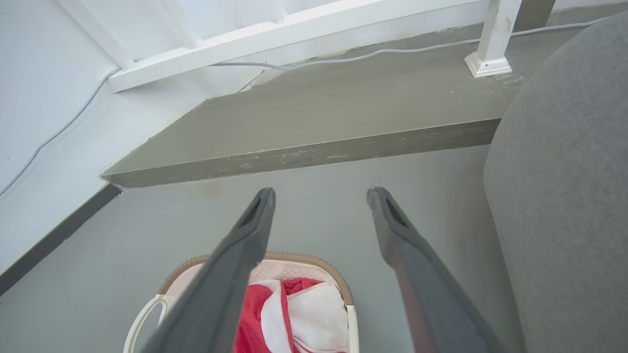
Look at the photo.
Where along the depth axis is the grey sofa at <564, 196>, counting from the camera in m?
0.183 m.
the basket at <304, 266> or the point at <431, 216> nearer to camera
The basket at <304, 266>.
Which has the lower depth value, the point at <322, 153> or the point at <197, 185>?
The point at <322, 153>.
